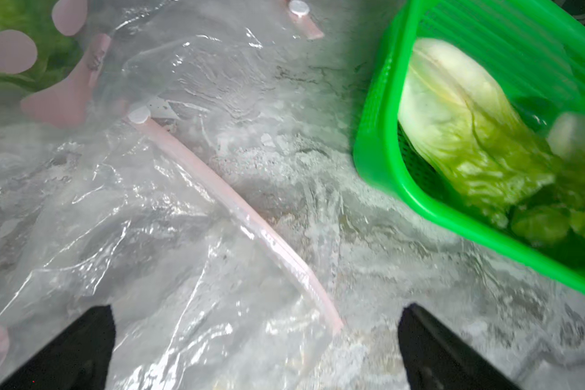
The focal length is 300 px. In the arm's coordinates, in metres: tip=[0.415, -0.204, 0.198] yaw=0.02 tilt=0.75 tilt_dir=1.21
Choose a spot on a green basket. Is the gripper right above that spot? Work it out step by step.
Green basket: pixel (473, 6)
Where the gripper would land: (191, 260)
Offset right in the picture ≈ 0.297 m
Offset up in the picture ≈ 0.256 m
Picture right, in the arm's axes = (cos(yaw), sin(yaw)) = (cos(0.02), sin(0.02)) = (1.000, 0.020)
Picture up, in the arm's axes = (-sin(yaw), cos(yaw)) = (-0.020, 1.000)
Move = offset right × picture right + offset up × picture up = 0.297 × (1.000, 0.020) + 0.256 × (-0.020, 1.000) = (0.292, 0.262) m
Goal = tip + move = (0.415, -0.204) + (0.292, 0.262) = (0.707, 0.058) m
Length of the move = √(0.292² + 0.262²) = 0.392 m
Lined up (within 0.02 m)? 0.392 ≥ 0.02, so no
